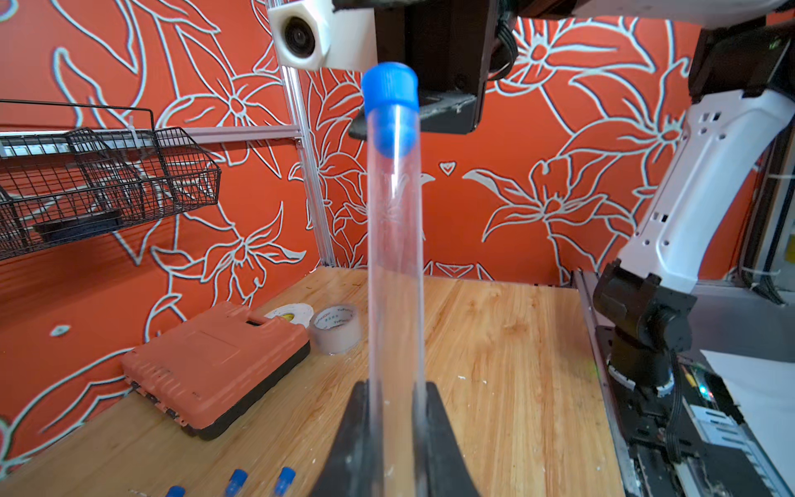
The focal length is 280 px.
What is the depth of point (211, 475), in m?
0.336
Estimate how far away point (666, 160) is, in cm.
53.6
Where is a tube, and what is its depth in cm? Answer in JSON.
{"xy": [398, 430], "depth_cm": 6.8}
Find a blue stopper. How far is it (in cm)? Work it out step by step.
Position in the image: (390, 80)
Endpoints: (389, 62), (392, 156)
Size in pixels = √((392 - 389)² + (156 - 62)²) = 94 px
Physical size ≈ 2.7 cm
Depth = focal length · physical size / size in pixels = 280 · 2.7 / 94 = 8.0 cm
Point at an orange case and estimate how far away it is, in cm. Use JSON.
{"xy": [205, 370], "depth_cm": 42.3}
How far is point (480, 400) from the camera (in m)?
0.383
